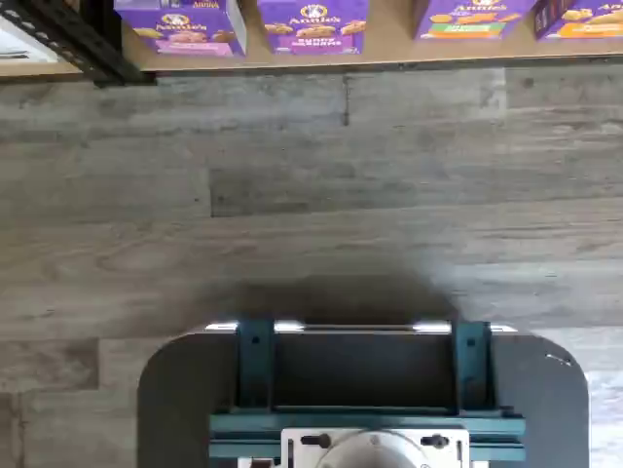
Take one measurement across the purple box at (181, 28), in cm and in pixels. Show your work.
Real size ≈ 15.5 cm
Edges: (132, 28), (244, 28)
Size in the image = 244 − 132 = 112 px
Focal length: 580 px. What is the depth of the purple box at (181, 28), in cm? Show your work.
Depth = focal length × real size ÷ size in the image = 580 × 15.5 ÷ 112 = 80.3 cm
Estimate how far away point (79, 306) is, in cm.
99.4
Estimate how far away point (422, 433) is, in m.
0.56
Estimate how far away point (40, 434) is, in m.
0.99
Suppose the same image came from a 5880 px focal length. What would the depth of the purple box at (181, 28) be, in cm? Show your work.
Depth = focal length × real size ÷ size in the image = 5880 × 15.5 ÷ 112 = 813.8 cm
